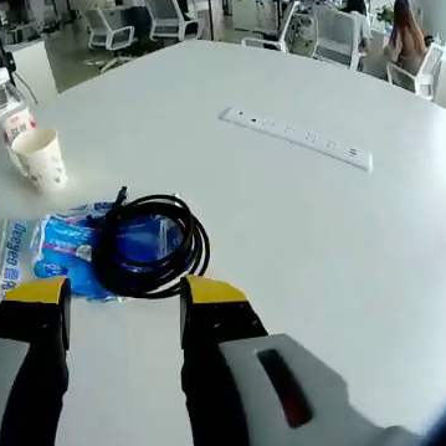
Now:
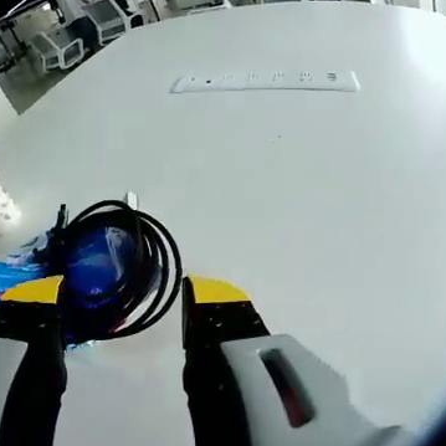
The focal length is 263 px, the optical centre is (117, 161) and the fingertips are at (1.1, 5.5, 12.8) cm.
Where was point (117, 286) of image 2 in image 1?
[161, 261]
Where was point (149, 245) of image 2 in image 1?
[192, 237]
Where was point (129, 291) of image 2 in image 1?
[169, 267]
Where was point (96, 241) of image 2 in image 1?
[147, 223]
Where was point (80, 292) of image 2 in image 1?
[125, 258]
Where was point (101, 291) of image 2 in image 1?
[145, 261]
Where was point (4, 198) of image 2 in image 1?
[60, 163]
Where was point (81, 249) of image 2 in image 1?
[132, 225]
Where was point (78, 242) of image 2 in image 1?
[129, 220]
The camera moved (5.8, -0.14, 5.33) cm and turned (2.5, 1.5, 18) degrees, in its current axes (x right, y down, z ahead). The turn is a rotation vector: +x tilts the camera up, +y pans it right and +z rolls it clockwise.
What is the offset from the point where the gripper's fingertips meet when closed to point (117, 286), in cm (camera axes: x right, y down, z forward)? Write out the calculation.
In image 1: (161, 261)
Lens distortion: too large to triangulate
Depth ≈ 15.0 cm
Right of the camera ≈ 0.0 cm
Down from the camera ≈ 7.7 cm
Offset = (right, down, depth) - fingertips = (0.0, 7.7, 15.0) - (1.1, 5.5, 12.8) = (-1.1, 2.2, 2.2) cm
Between the fingers? no
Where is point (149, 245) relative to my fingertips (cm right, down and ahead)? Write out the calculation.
In image 1: (192, 237)
Lens distortion: too large to triangulate
Depth ≈ 16.2 cm
Right of the camera ≈ 2.1 cm
Down from the camera ≈ 5.4 cm
Offset = (right, down, depth) - fingertips = (2.1, 5.4, 16.2) - (1.1, 5.5, 12.8) = (1.0, -0.1, 3.4) cm
Between the fingers? no
